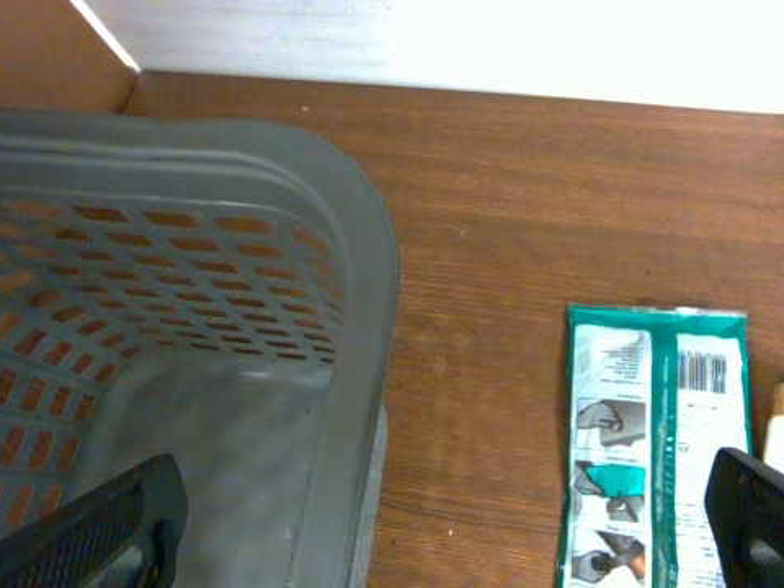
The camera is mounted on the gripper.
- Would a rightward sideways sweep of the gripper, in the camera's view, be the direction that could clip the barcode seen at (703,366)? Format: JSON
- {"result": "yes"}
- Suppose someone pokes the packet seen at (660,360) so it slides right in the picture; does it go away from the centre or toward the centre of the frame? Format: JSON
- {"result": "away from the centre"}
